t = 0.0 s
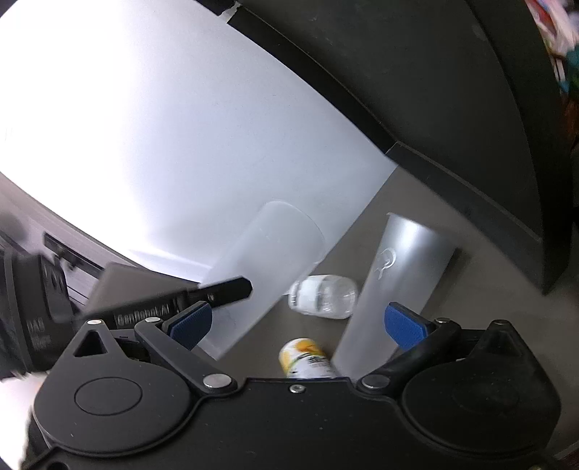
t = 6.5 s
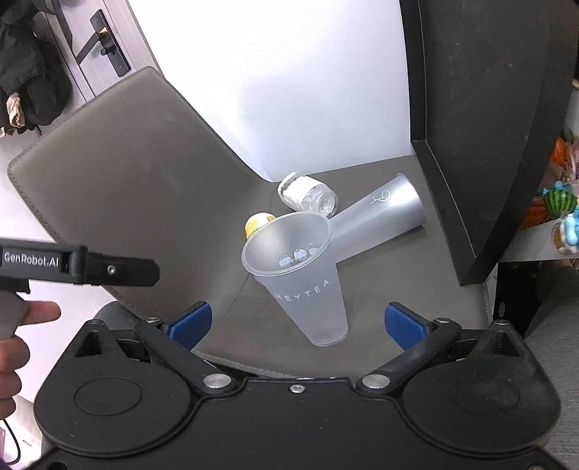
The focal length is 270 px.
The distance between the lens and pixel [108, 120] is 29.8 centimeters.
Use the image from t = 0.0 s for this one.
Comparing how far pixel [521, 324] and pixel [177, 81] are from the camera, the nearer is pixel [521, 324].
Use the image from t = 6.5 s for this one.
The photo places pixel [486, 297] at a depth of 26.2 centimeters.
